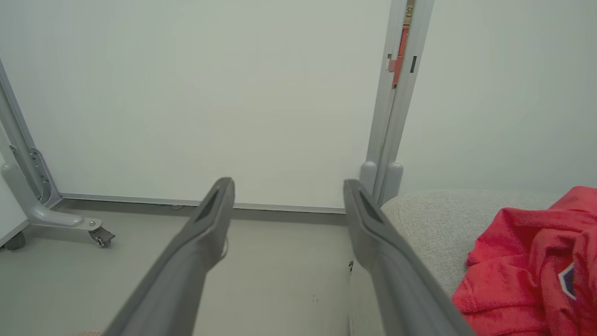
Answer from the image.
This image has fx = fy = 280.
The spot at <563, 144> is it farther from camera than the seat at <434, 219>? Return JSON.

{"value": true}

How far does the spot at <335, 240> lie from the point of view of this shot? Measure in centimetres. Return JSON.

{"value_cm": 78.5}

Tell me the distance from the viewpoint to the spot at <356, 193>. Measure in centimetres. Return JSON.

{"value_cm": 10.2}

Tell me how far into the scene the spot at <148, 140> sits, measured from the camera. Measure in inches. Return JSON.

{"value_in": 27.7}

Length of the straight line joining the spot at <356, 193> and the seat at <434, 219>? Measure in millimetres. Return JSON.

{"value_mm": 304}

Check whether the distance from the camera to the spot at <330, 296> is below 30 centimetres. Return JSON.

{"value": false}

